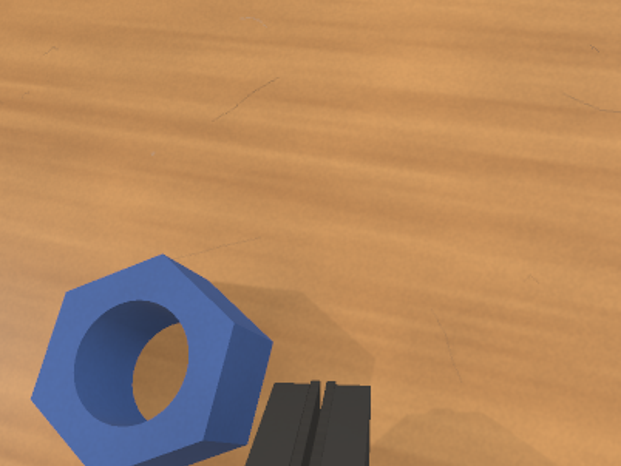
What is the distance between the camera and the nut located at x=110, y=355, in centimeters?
Maybe 12.3 centimeters.
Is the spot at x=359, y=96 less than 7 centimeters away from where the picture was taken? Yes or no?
No
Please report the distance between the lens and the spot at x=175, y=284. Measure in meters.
I'd say 0.114 meters.
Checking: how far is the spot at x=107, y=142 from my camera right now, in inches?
Estimated at 5.9 inches.
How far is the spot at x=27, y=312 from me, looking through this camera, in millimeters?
Looks like 142 millimeters.
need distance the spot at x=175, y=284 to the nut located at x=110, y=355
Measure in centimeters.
Estimated: 2.1 centimeters.
